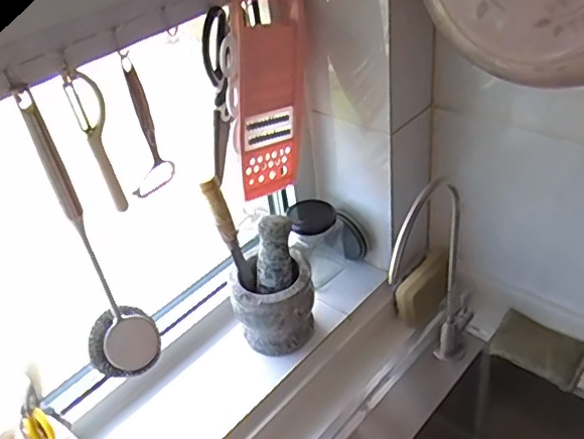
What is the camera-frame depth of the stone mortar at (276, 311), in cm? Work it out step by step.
Opposite edges: (290, 247), (290, 354)
True span parallel to the image plane ≈ 13.7 cm
Span in the image = 354 − 247 = 107 px
Focal length ≈ 570 px
Depth = focal length × true span / span in the image = 570 × 13.7 / 107 = 73.0 cm
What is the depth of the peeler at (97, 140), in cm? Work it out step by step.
Opposite edges: (66, 69), (128, 208)
True span parallel to the image plane ≈ 14.3 cm
Span in the image = √((128 − 66)² + (208 − 69)²) = 152 px
Depth = focal length × true span / span in the image = 570 × 14.3 / 152 = 53.6 cm
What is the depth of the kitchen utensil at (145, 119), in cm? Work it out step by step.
Opposite edges: (126, 52), (140, 198)
True span parallel to the image plane ≈ 14.9 cm
Span in the image = √((140 − 126)² + (198 − 52)²) = 147 px
Depth = focal length × true span / span in the image = 570 × 14.9 / 147 = 57.8 cm
